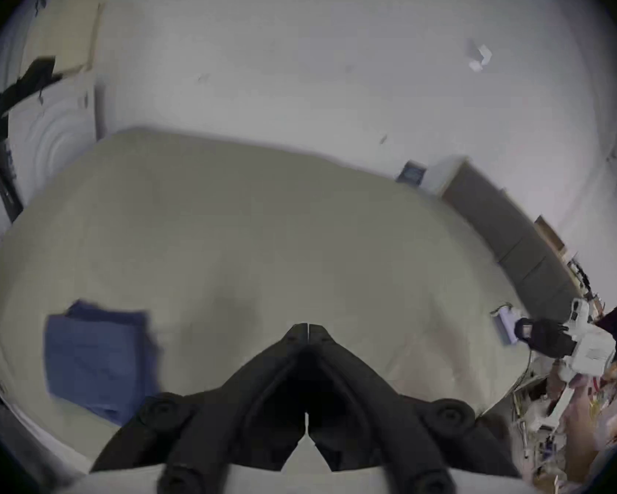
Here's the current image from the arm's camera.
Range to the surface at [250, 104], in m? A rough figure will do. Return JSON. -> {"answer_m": 0.81}
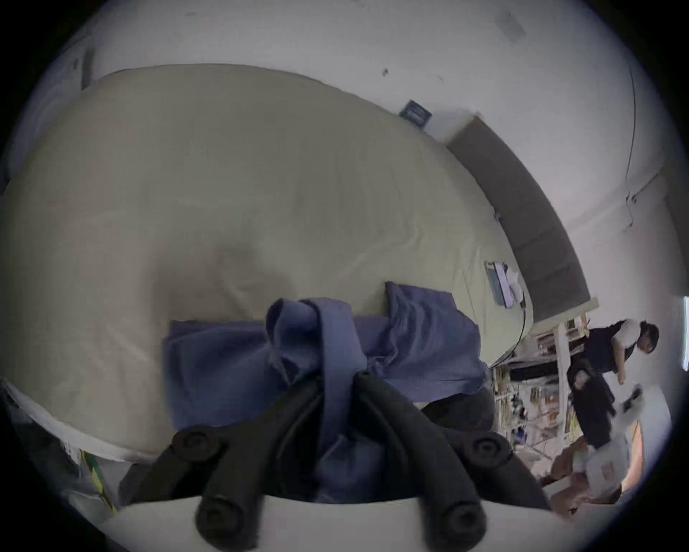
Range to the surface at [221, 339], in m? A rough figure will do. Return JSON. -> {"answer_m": 0.15}
